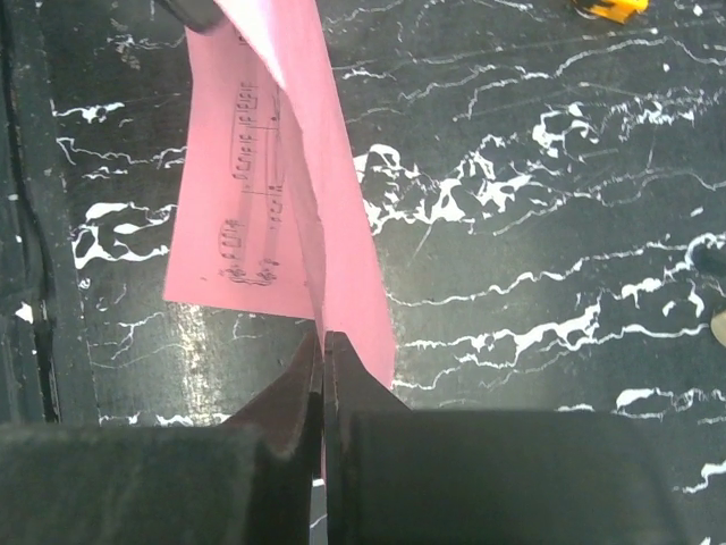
Question: What's the depth to the surface at (252, 150) (metres)? Return JSON.
Answer: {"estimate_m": 0.310}

Question: Estimate the distance that separates the surface at (609, 150) and the surface at (107, 92). Give it in metres. Return JSON.
Answer: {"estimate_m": 0.336}

Question: From where this photo was taken, how far away is the surface at (609, 150) (metres)? Return JSON.
Answer: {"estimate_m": 0.344}

Question: From the camera, how far is the surface at (107, 92) (metres)? Return JSON.
Answer: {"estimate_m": 0.307}

Question: Kindly provide the distance between the surface at (243, 182) and the surface at (260, 128). Give it in metres. Return JSON.
Answer: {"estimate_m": 0.035}

Question: From the camera, how far is the surface at (260, 128) (metres)? Return JSON.
Answer: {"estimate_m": 0.309}

Question: Please report the distance between the lens and the surface at (711, 439). Give it in metres. Return JSON.
Answer: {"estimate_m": 0.337}

